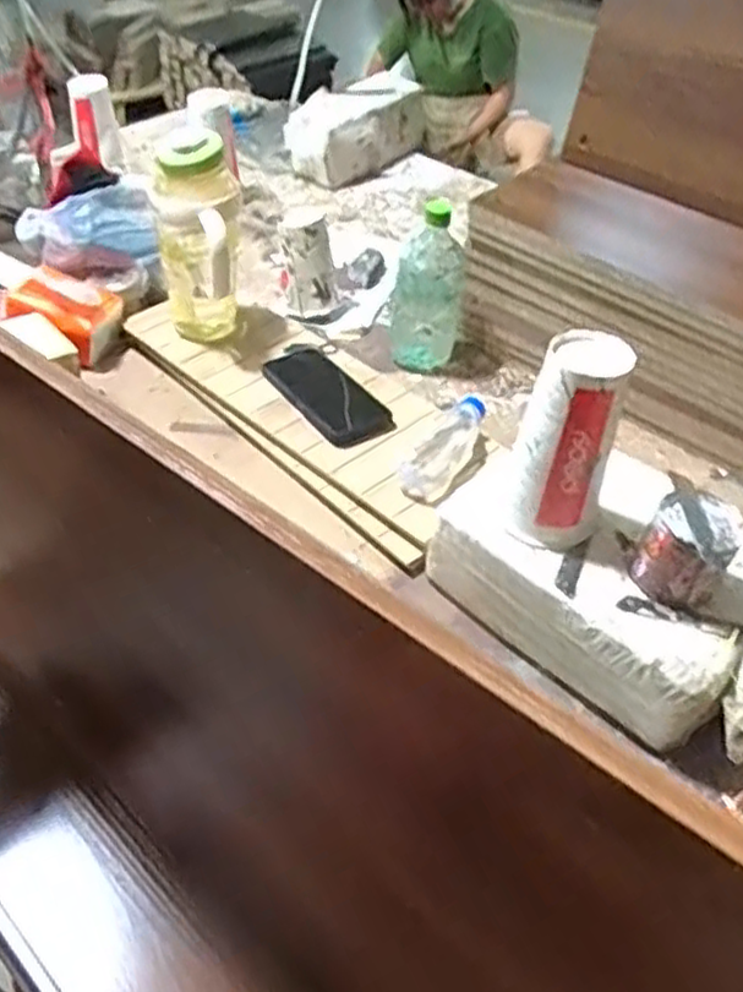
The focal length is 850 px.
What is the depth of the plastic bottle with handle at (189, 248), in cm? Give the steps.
Edge pixels: (184, 126), (219, 343)
True size ≈ 25.3 cm
Apparent size = √((219 − 184)² + (343 − 126)²) = 220 px
Depth = focal length × true size / apparent size = 850 × 25.3 / 220 = 97.8 cm
